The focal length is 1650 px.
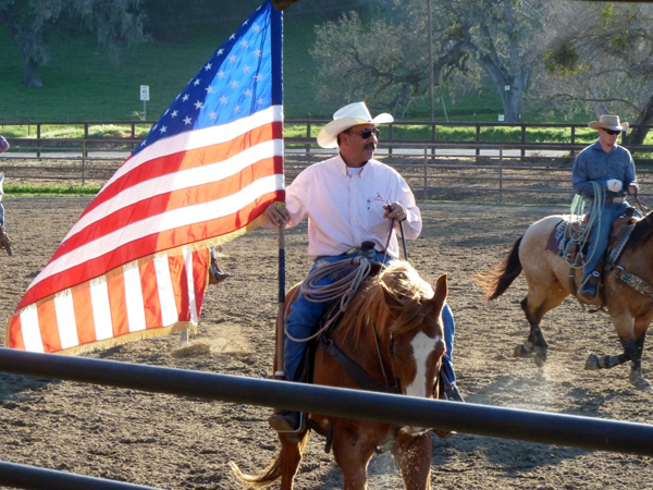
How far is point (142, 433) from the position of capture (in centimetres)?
1062

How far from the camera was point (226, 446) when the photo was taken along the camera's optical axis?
400 inches

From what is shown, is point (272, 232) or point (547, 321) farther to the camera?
point (272, 232)

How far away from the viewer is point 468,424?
3.13 m

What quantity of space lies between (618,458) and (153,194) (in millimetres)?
3341

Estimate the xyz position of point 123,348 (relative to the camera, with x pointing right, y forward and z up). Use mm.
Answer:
(-1862, 15147, -953)

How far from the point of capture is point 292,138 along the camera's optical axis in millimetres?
41538

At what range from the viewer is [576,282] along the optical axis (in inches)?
535

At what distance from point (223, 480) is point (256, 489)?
0.31m

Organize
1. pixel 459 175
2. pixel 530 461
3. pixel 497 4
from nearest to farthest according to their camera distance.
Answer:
pixel 530 461
pixel 459 175
pixel 497 4

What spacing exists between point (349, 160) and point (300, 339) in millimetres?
1111

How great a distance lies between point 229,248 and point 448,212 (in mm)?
7430

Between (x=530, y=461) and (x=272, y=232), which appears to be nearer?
(x=530, y=461)

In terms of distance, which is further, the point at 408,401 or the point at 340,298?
the point at 340,298

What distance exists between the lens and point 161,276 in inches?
348

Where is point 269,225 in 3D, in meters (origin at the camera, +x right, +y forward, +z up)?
(-0.31, 8.94, 0.10)

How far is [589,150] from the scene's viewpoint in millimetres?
13404

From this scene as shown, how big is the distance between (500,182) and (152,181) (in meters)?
27.0

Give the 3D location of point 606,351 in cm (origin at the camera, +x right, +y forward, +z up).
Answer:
(245, 1443, -93)

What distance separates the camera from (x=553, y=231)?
14194mm

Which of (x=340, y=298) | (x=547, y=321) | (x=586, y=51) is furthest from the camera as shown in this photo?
(x=586, y=51)

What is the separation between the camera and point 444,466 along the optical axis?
9.60 meters

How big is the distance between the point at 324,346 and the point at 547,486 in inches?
74.0
